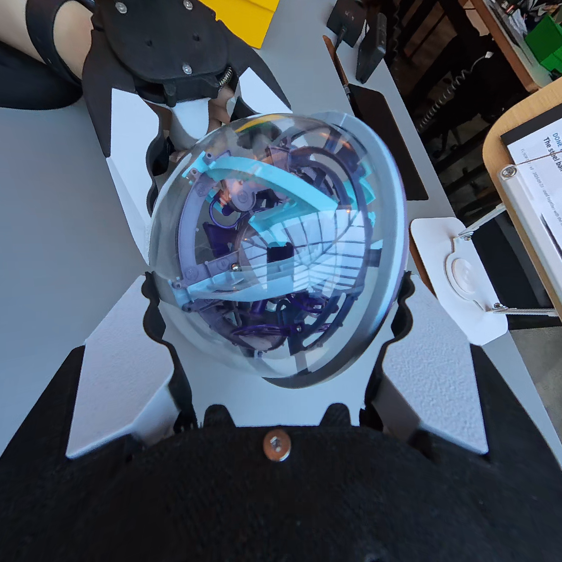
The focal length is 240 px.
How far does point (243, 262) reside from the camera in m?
0.101

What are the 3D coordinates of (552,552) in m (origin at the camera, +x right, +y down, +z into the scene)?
(0.046, 0.046, 0.040)

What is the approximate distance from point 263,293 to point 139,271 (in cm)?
16.8

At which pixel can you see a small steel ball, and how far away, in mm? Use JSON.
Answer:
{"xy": [235, 266], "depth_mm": 101}

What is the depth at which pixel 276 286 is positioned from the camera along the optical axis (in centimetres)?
9.7

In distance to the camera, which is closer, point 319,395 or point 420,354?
point 420,354

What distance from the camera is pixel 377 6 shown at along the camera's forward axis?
2.241 meters

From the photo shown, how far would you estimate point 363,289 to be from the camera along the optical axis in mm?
97

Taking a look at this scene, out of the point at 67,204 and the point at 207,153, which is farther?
the point at 67,204

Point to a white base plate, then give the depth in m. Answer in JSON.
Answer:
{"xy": [456, 273], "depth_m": 0.391}

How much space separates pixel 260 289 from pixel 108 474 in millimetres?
67

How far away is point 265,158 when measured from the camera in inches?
4.05

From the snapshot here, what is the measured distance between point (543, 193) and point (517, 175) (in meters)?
0.033

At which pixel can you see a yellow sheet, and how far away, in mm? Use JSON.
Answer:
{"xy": [243, 18], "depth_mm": 330}

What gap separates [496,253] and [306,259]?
123.2 centimetres

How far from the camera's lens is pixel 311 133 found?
0.356 feet

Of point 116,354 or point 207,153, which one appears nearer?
point 116,354

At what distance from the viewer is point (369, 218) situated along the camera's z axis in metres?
0.097

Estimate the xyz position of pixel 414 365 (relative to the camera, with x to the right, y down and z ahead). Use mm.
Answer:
(40, 26, 71)

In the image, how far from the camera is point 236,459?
48mm
